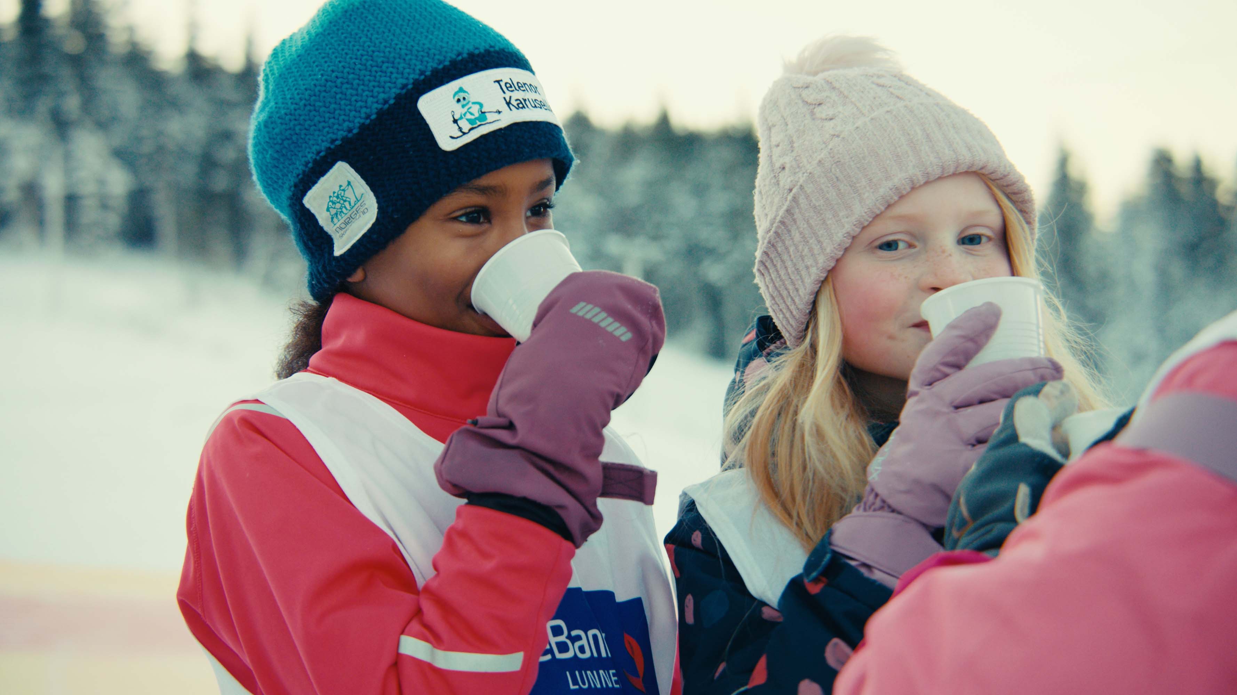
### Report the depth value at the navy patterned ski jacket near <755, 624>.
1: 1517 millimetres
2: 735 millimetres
2

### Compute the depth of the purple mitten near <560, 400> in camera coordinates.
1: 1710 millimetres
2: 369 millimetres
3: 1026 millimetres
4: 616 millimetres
4

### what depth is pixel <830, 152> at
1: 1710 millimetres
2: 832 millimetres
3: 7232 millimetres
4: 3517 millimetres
2

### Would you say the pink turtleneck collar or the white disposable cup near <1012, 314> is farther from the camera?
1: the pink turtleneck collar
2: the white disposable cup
1

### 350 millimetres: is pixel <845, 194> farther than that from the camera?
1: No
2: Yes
2

